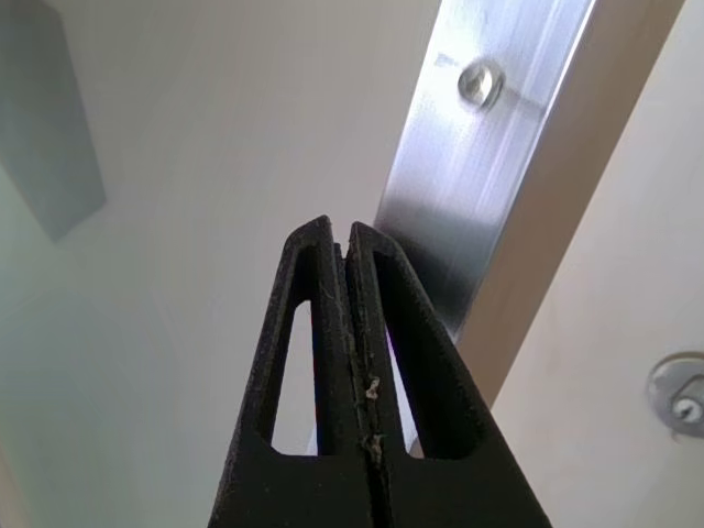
The z-distance from the camera to the point at (580, 465) is 0.404 metres.
The z-distance from the camera to the point at (685, 68) is 0.323 metres.
The z-distance from the camera to the point at (34, 301) is 0.461 metres.
